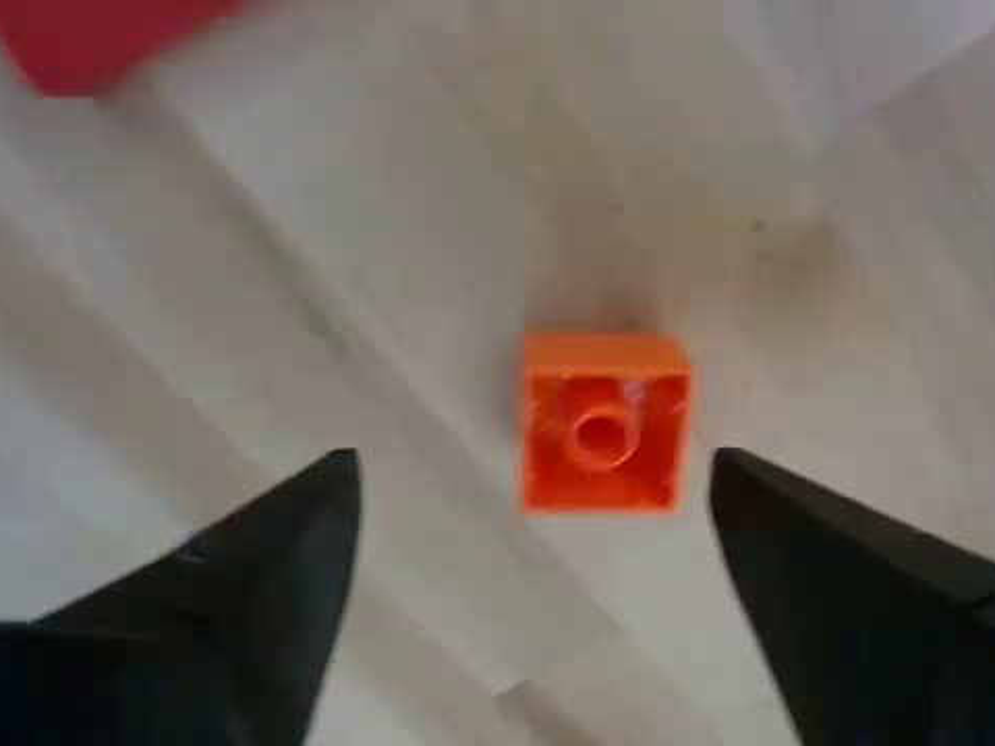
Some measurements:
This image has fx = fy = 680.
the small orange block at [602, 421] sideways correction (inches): right by 0.5
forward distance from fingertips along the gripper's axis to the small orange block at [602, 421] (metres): 0.028
